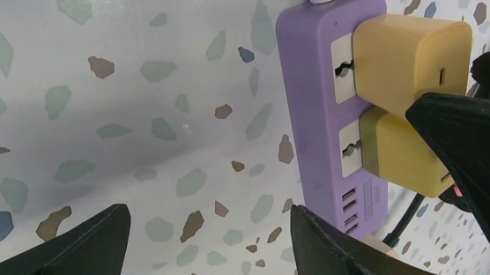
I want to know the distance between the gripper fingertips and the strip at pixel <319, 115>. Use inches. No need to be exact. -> approx. 3 inches
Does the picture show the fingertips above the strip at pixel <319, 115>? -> no
